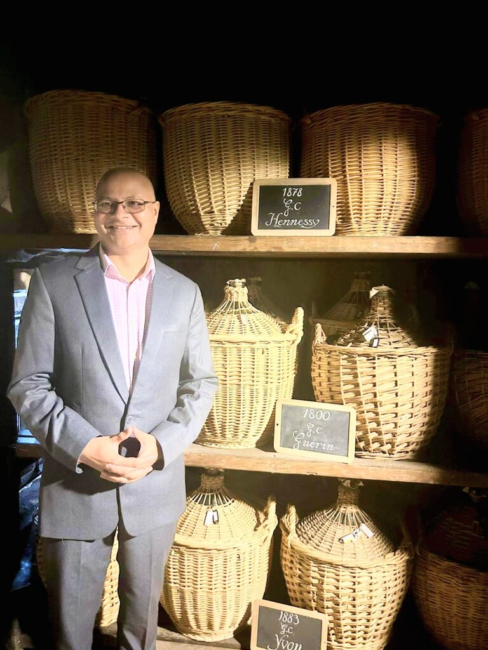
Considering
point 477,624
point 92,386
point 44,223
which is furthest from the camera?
point 44,223

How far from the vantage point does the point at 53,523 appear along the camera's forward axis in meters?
1.18

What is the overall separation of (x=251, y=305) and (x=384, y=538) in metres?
0.77

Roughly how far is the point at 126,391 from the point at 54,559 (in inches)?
17.2

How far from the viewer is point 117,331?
1181 mm

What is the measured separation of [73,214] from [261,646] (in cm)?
131

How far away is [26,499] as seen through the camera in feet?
5.57

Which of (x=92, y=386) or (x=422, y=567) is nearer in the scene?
(x=92, y=386)

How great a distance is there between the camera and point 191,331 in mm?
1282

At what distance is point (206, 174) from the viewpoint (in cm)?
139

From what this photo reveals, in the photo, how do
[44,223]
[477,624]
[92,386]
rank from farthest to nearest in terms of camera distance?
[44,223] > [477,624] > [92,386]

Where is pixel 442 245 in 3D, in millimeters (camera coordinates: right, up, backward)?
(507, 202, -1330)

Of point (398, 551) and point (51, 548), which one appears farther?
point (398, 551)

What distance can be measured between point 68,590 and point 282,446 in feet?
2.07

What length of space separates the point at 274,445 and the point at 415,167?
84 centimetres

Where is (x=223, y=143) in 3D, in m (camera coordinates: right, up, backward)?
(-0.05, 0.48, -1.38)

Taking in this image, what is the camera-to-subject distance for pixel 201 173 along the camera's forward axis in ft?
4.59

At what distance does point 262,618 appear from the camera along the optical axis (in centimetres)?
146

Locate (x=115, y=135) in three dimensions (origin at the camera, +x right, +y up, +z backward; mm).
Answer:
(-343, 508, -1394)

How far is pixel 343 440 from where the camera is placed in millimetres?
1396

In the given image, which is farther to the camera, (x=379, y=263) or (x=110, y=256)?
(x=379, y=263)

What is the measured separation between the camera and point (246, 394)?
4.66 feet

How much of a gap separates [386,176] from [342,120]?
0.19m
